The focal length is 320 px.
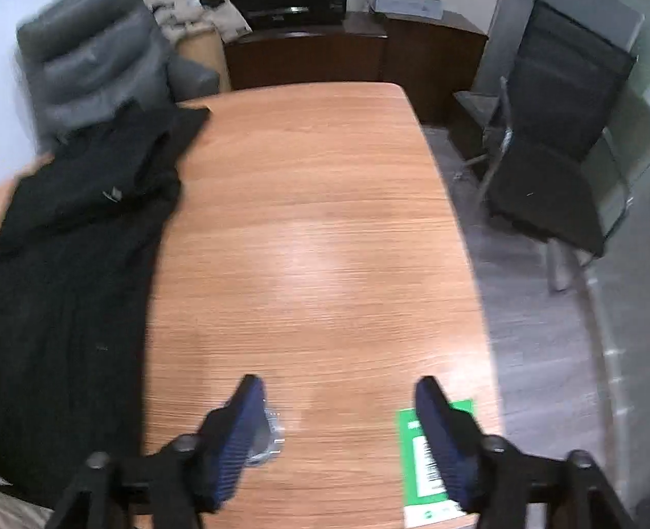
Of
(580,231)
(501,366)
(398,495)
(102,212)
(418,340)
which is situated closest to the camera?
(398,495)

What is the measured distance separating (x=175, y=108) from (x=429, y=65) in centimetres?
140.6

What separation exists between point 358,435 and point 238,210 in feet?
1.016

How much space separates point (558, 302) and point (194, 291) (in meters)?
1.410

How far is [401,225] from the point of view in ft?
1.299

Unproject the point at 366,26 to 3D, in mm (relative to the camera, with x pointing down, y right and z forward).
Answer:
(-1138, 174, 1183)

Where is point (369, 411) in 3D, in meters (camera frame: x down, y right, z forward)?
(0.144, 0.043, 0.285)

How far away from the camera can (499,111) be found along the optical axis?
102.5 cm

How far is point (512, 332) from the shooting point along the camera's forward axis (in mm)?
1065

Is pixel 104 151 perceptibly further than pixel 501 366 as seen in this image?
No

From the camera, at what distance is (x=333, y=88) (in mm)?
558

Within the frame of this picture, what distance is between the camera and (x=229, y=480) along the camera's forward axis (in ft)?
0.229

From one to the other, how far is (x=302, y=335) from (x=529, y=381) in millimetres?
1086

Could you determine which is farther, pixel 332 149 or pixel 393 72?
pixel 393 72

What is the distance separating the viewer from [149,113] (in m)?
0.521

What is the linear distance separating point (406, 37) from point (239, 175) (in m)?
1.370

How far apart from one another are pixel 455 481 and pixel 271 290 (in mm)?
305

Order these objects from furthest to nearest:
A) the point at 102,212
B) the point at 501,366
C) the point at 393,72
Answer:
1. the point at 393,72
2. the point at 501,366
3. the point at 102,212

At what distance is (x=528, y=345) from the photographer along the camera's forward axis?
103.3 centimetres

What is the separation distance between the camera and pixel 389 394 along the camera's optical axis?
29.3 cm

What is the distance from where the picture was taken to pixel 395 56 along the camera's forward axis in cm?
132.5

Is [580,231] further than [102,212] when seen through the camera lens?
Yes

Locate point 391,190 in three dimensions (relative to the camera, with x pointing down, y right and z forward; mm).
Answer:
(-104, 91, 424)
